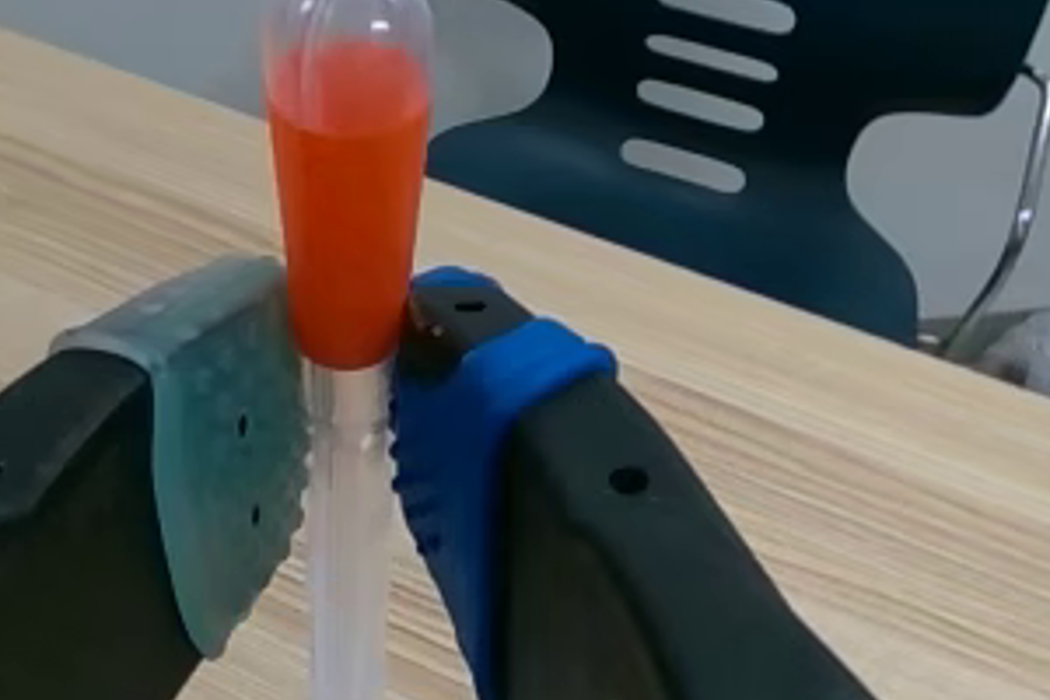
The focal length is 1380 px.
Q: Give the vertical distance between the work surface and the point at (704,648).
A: 258 mm
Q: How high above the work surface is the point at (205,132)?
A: 0 mm
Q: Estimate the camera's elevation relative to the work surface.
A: 312 mm
